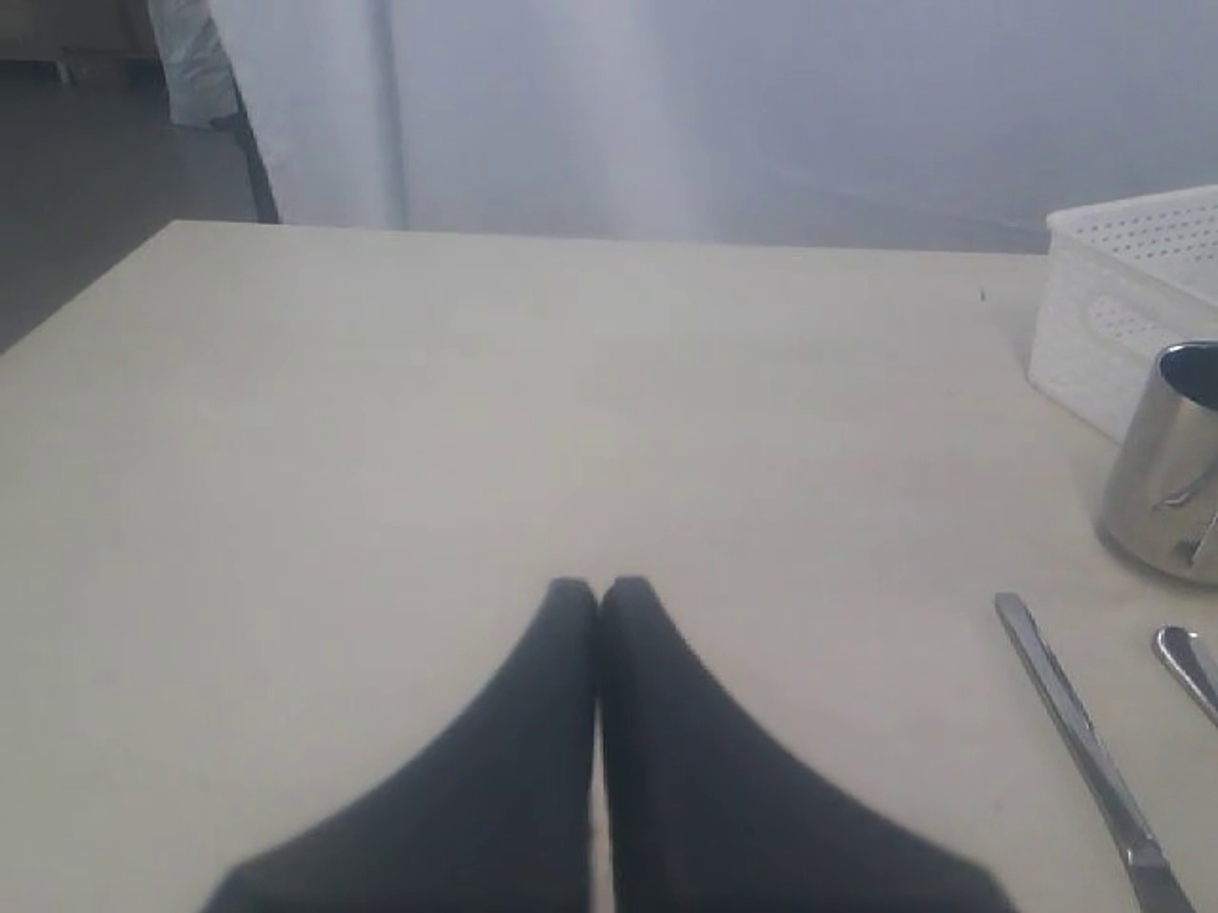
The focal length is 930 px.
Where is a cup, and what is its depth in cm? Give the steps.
Position in the image: (1165, 466)
Opposite edges: (1157, 354), (1157, 571)
Span in the image = 571 - 354 = 217 px
Actual span ≈ 8.7 cm
Depth = focal length · actual span / span in the image = 930 · 8.7 / 217 = 37.3 cm
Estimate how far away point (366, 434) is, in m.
0.467
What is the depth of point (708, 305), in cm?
59.8
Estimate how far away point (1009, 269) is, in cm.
64.3
